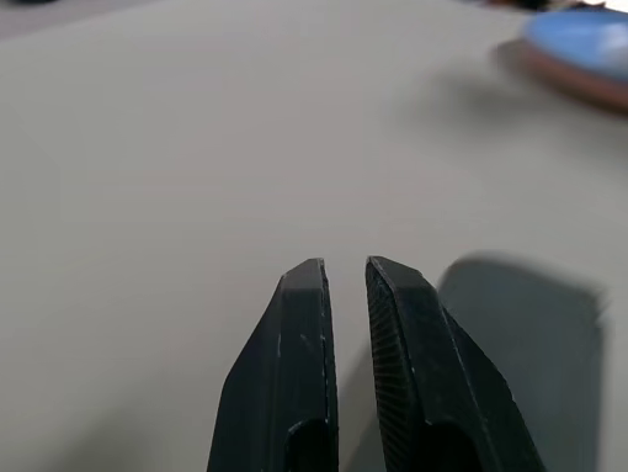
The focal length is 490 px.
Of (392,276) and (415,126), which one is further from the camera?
(415,126)

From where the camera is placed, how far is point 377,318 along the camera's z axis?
3.45 inches

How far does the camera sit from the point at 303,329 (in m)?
0.07

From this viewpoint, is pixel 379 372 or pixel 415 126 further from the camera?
pixel 415 126

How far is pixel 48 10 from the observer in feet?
1.44

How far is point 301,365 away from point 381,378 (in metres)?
0.02

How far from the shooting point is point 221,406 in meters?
0.06

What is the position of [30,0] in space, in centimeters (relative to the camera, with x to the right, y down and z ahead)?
(-27.1, -22.5, 44.9)

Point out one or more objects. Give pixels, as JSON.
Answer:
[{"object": "salmon pink plate", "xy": [613, 91]}, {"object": "light blue plate", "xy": [608, 37]}]

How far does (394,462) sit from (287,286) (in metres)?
0.03

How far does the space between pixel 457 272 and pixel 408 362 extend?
0.497 ft

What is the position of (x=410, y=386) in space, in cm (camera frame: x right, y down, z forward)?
(1.2, 1.9, 6.3)

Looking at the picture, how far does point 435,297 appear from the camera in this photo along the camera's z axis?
0.08 meters

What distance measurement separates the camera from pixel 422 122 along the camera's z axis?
1.061 feet

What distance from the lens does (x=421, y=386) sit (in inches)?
2.47

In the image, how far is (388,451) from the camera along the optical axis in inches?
2.99
